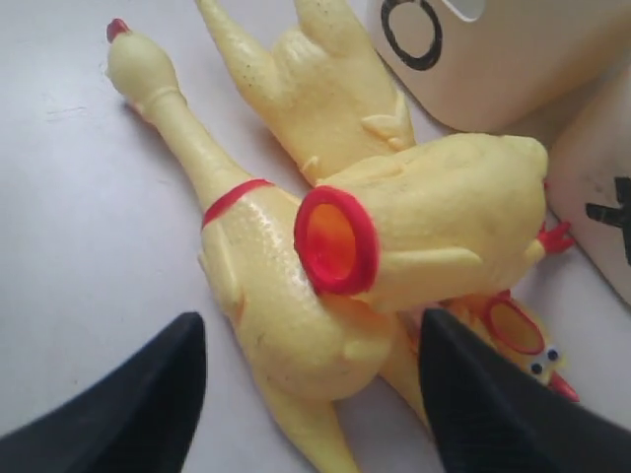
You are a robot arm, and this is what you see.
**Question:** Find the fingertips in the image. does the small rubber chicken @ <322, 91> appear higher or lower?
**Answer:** higher

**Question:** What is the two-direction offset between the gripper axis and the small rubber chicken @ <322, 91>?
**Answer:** 0.009 metres right, then 0.039 metres up

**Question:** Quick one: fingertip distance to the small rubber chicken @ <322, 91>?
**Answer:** ~0.219 metres

